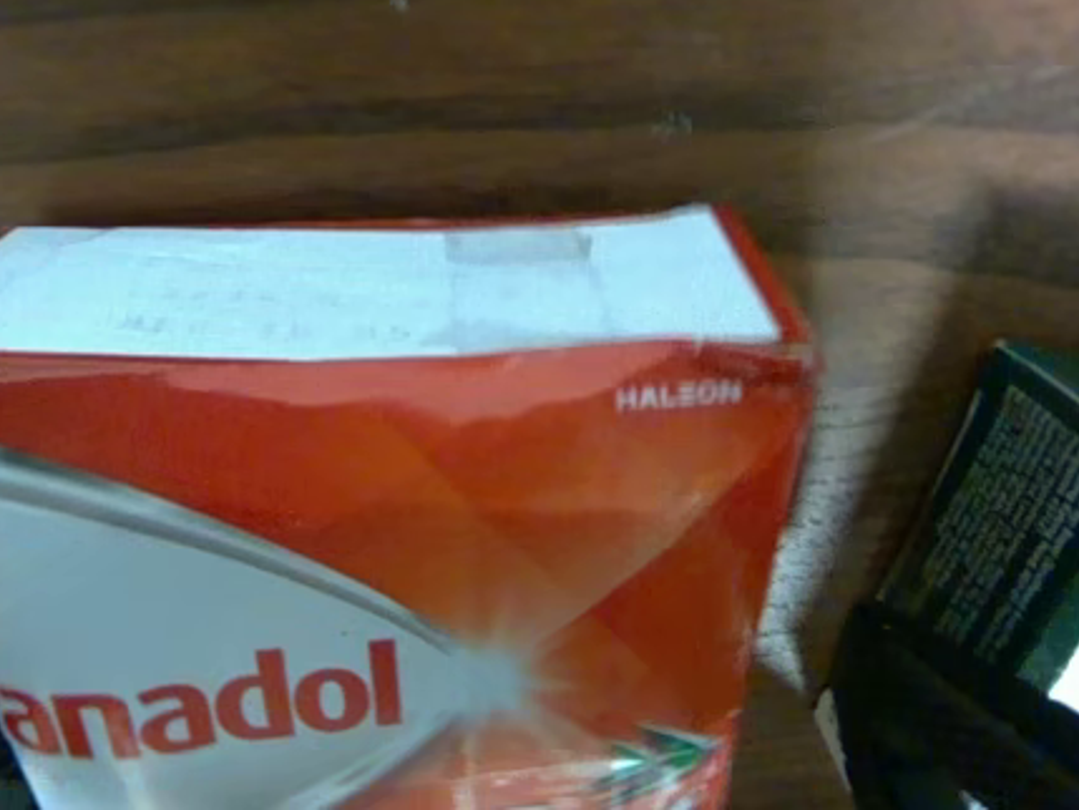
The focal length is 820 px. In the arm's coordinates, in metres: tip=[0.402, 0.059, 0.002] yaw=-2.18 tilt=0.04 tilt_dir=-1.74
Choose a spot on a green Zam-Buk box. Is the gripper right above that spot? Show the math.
Green Zam-Buk box: at (1072, 572)
Spot straight below the gripper: (445, 574)
Offset right in the image ≈ 0.061 m
Offset up in the image ≈ 0.019 m
Image right, in the arm's axes = (cos(yaw), sin(yaw)) = (cos(-2.18), sin(-2.18)) = (-0.572, -0.820)
Image up, in the arm's axes = (-sin(yaw), cos(yaw)) = (0.820, -0.572)
Move = offset right × image right + offset up × image up = 0.061 × (-0.572, -0.820) + 0.019 × (0.820, -0.572) = (-0.019, -0.061) m
New position = tip + move = (0.402, 0.059) + (-0.019, -0.061) = (0.383, -0.002) m
Distance to move = √((-0.019)² + (-0.061)²) = 0.064 m
Lined up (within 0.02 m)? 0.064 ≥ 0.02, so no
